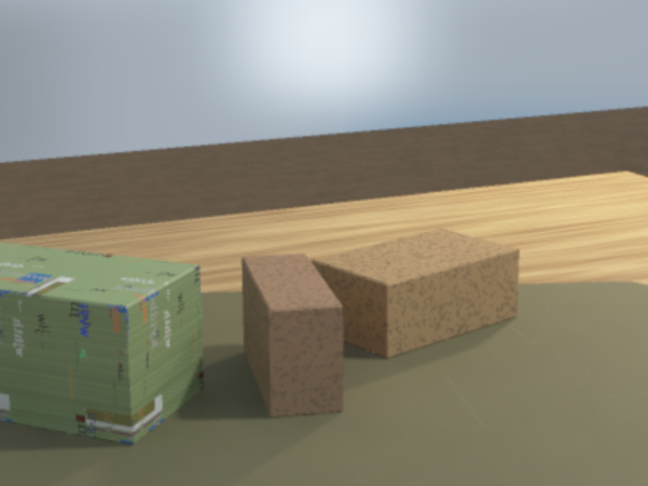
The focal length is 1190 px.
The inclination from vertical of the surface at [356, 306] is 0 deg.
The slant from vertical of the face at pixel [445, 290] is 0 deg.
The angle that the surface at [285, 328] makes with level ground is 90 deg.
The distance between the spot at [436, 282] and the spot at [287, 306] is 103mm.
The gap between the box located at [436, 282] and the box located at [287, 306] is 17mm.
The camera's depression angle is 16 deg.
